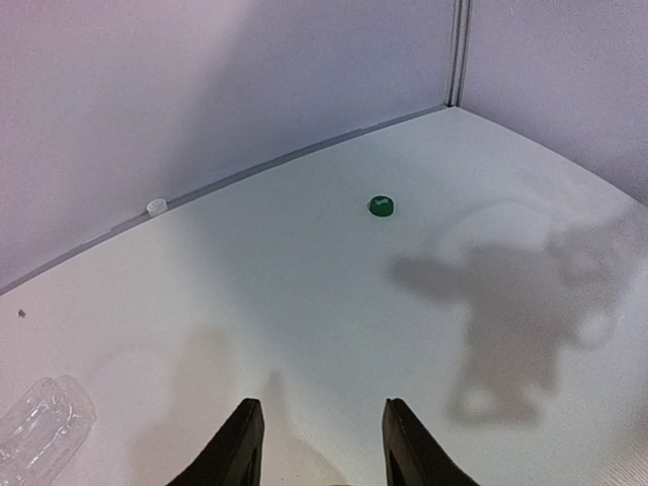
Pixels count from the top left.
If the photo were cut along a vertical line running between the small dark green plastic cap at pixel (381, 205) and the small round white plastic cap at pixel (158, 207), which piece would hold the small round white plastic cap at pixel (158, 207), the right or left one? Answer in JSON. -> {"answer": "left"}
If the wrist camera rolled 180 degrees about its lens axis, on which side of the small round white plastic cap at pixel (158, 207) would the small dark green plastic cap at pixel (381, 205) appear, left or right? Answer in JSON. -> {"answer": "left"}
